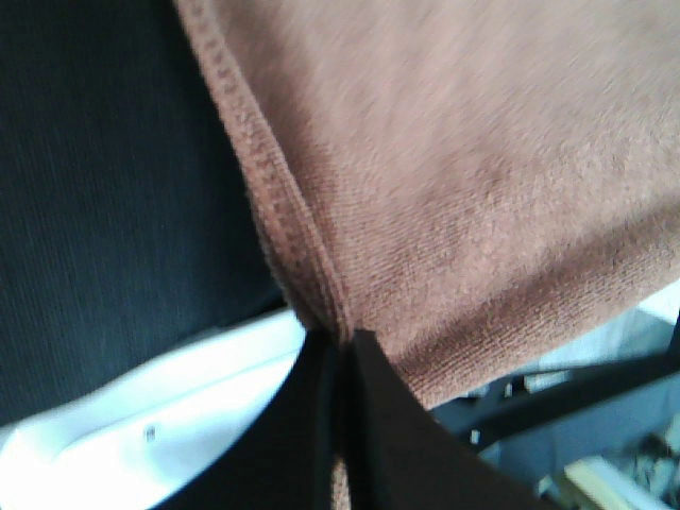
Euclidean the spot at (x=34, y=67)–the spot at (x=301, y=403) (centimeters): 11.1
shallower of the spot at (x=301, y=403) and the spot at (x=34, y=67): spot at (x=301, y=403)
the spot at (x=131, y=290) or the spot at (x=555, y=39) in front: spot at (x=131, y=290)
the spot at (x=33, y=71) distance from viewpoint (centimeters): 13.5
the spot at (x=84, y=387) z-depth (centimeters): 17.2
